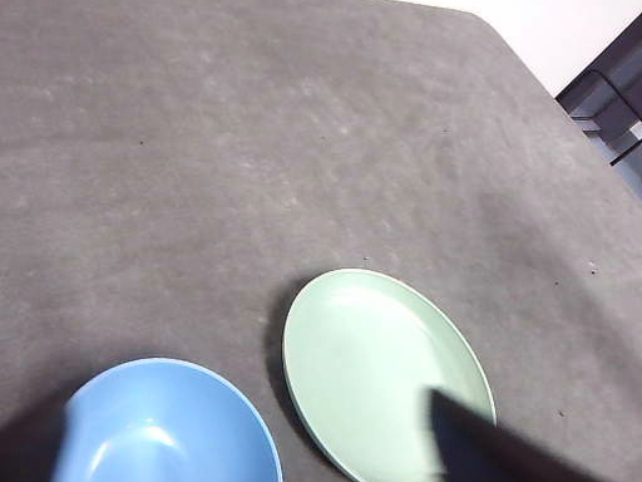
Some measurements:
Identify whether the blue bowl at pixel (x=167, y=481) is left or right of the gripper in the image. Left.
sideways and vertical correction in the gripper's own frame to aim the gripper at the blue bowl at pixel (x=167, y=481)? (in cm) Left 5.3 cm; down 17.9 cm.
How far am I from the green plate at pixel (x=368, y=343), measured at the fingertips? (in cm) 38.3 cm.
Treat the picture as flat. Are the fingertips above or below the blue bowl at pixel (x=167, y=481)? Above.
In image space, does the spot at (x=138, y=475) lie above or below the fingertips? Below.
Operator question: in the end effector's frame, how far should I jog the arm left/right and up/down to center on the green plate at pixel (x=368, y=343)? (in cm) Right 10.1 cm; down 16.2 cm.
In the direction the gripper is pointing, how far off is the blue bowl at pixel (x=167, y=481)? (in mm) 182 mm.
